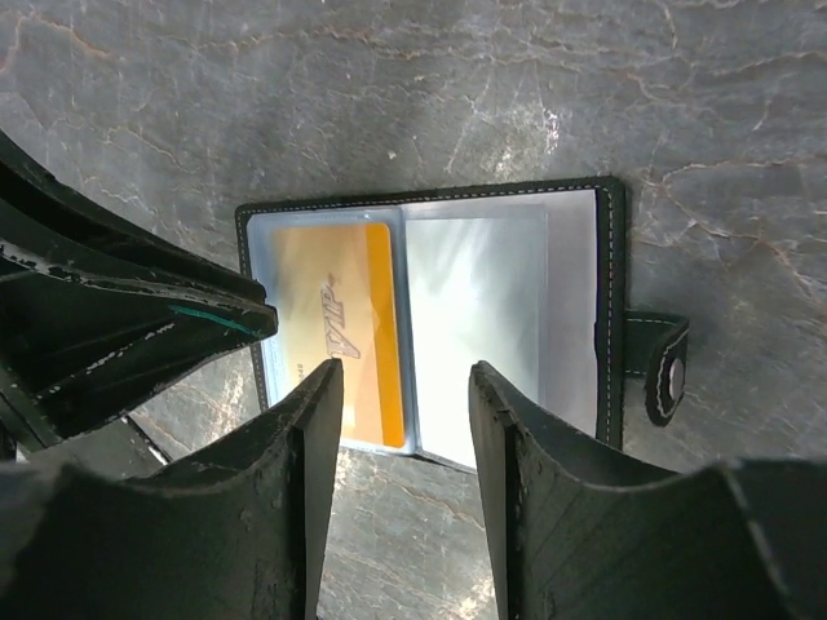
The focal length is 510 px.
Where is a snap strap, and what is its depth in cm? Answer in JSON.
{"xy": [655, 336], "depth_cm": 15.1}
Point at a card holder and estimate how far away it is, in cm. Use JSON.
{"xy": [507, 274], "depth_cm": 16.2}
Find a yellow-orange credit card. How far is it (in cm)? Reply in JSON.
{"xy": [334, 270], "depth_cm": 19.3}
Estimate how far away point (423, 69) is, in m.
0.171
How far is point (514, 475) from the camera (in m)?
0.091
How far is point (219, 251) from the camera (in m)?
0.236
